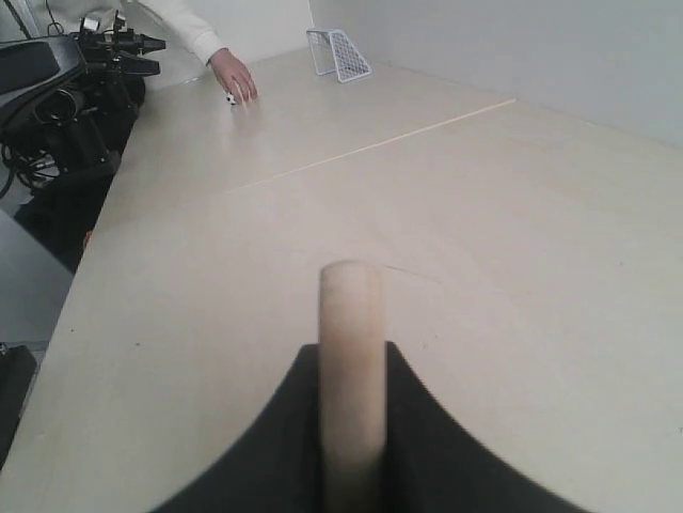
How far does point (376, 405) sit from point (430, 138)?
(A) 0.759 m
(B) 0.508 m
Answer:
A
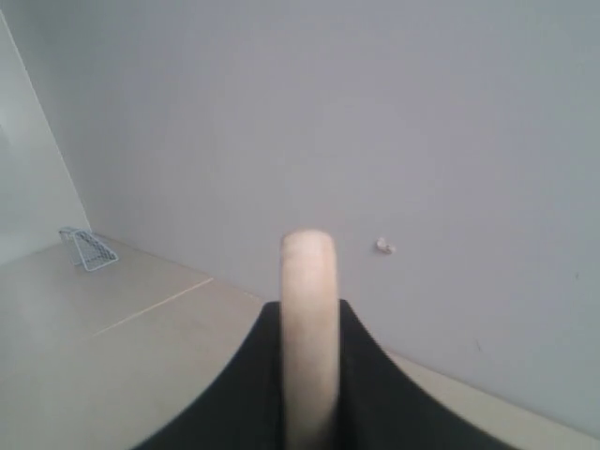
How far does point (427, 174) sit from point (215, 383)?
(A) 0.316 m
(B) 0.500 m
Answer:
A
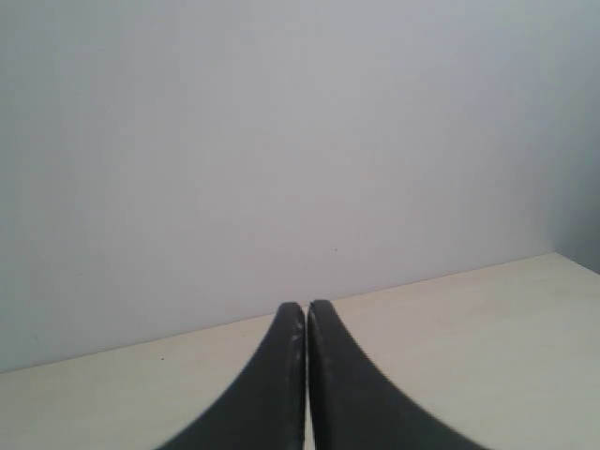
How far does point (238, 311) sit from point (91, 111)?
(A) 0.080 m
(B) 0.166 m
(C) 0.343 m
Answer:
C
